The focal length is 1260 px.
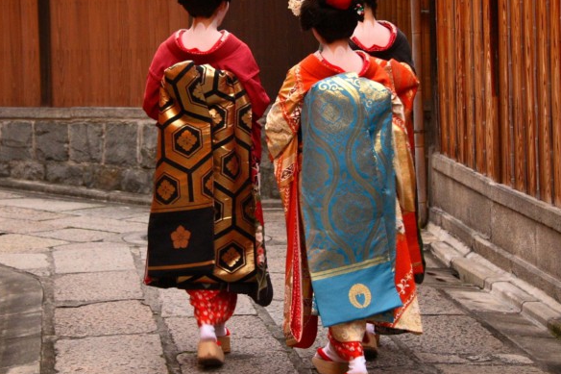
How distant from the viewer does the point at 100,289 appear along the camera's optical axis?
28.2 ft

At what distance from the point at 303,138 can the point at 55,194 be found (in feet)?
28.1

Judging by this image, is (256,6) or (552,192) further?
(256,6)

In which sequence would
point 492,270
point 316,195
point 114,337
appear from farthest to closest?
point 492,270 → point 114,337 → point 316,195

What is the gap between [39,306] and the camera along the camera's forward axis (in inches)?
317

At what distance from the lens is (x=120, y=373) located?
6.34 m

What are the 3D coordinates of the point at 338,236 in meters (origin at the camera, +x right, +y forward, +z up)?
(0.27, 5.94, -0.23)

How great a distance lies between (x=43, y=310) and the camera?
796 centimetres

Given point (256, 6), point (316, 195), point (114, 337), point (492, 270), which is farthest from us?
point (256, 6)

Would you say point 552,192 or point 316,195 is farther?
point 552,192

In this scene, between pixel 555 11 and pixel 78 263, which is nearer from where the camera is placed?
pixel 555 11

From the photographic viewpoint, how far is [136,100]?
44.5 ft

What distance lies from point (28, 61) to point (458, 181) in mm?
6204

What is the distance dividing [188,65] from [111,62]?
24.1 ft

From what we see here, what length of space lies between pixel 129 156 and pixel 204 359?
7.43 meters

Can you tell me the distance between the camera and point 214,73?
6471mm

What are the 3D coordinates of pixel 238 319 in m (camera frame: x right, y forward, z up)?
(-0.25, 7.60, -0.80)

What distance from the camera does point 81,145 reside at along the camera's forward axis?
14.0m

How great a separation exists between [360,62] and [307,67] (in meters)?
0.26

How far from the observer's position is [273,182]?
42.9 ft

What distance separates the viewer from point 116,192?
1374cm

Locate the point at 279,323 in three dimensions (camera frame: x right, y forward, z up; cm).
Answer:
(-1, 748, -81)

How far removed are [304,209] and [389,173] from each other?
442 mm
